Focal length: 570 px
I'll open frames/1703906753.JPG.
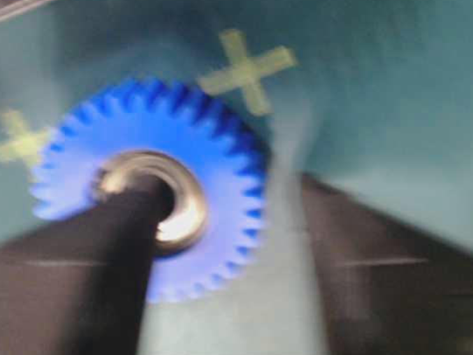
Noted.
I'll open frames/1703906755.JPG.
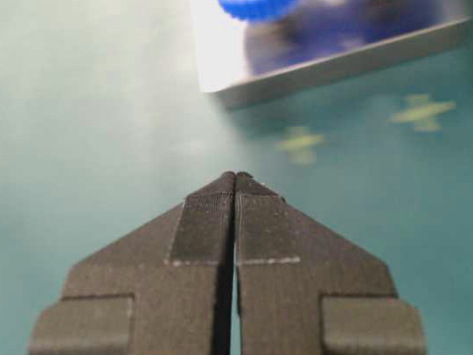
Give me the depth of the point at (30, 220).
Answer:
Its depth is about 36.9 centimeters.
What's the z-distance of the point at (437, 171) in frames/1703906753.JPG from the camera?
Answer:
It's 16.9 centimeters away.
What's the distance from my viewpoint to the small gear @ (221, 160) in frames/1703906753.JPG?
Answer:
That's 15.1 centimeters.
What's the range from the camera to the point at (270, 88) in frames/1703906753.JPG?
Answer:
It's roughly 16.2 centimeters from the lens.
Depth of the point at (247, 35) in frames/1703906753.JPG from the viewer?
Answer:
I'd estimate 15.6 centimeters.
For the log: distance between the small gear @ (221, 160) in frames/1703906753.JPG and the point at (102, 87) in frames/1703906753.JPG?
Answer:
Around 4.3 centimeters, point to point.
